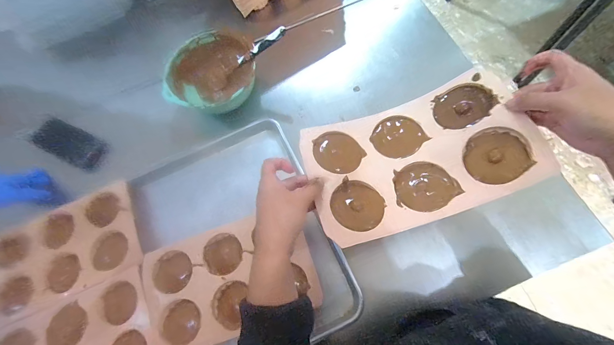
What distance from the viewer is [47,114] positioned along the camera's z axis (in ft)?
2.35

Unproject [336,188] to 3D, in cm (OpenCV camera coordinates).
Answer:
(3.8, 2.0, 36.3)

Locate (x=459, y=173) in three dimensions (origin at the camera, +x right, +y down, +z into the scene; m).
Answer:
(0.194, 0.002, 0.354)

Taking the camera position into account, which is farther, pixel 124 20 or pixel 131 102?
pixel 131 102

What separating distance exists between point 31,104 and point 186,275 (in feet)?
2.10

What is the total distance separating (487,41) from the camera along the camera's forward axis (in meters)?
1.37

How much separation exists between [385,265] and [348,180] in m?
0.20

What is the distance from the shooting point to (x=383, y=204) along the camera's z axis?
1.192ft

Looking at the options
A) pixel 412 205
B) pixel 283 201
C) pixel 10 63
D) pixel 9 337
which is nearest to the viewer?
pixel 283 201

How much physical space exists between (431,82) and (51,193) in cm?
81.6

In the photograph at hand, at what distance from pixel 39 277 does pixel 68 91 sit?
0.50 meters

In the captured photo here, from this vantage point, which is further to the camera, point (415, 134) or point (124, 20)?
point (124, 20)

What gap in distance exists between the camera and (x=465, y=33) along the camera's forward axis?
1.40 meters

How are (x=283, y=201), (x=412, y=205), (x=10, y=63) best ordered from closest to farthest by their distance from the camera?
1. (x=283, y=201)
2. (x=412, y=205)
3. (x=10, y=63)

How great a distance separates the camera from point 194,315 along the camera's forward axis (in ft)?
1.43

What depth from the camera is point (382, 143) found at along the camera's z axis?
0.40m

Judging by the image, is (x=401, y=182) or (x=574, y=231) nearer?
(x=401, y=182)

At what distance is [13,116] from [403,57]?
0.93 metres

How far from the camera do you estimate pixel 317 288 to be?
17.32 inches

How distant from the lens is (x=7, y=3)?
61.4 cm

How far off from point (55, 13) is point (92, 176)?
411mm

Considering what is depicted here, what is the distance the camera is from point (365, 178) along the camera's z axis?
0.37 meters

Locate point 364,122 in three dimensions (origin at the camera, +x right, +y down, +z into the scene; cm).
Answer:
(8.7, -7.4, 41.7)
